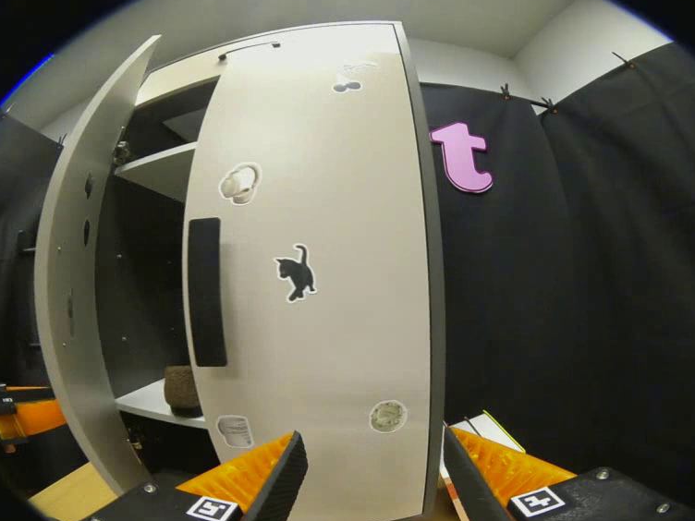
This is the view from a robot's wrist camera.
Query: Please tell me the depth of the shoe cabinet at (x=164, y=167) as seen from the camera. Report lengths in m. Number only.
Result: 0.448
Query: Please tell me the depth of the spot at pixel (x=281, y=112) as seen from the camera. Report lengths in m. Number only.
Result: 0.316
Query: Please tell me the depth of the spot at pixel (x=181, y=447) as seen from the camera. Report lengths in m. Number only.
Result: 0.458
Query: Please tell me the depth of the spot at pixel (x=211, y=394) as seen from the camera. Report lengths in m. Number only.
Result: 0.267
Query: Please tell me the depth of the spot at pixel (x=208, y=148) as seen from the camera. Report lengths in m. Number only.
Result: 0.300
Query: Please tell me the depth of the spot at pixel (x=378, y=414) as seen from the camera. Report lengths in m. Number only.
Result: 0.285
